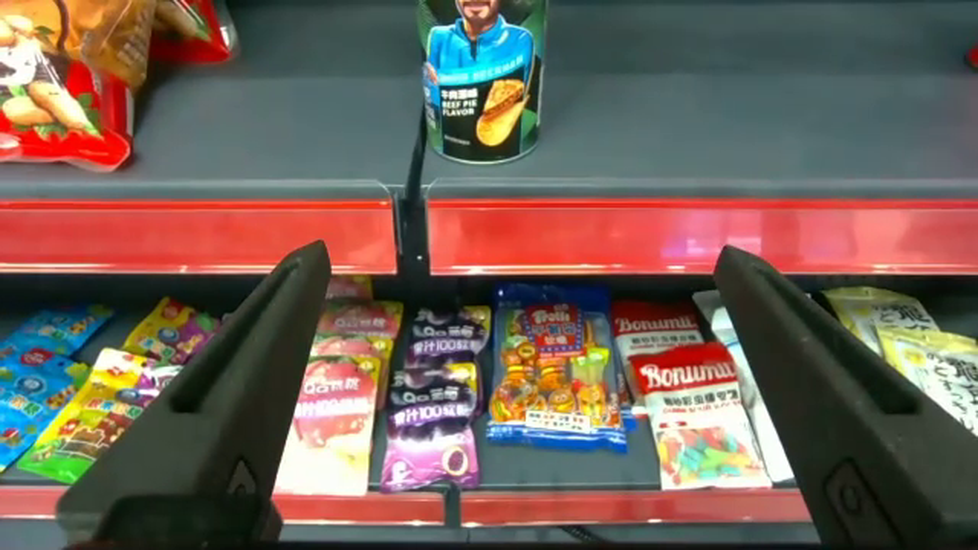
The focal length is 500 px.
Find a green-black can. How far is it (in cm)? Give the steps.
Location: (482, 77)
Opposite edges: (422, 82), (541, 82)
Span in the image = 541 − 422 = 119 px
True span ≈ 6.2 cm
Depth = focal length × true span ÷ span in the image = 500 × 6.2 ÷ 119 = 26.1 cm
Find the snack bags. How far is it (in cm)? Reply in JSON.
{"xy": [558, 367], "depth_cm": 63.6}
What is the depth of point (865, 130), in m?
0.307
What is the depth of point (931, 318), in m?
0.717
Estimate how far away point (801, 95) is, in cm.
34.1
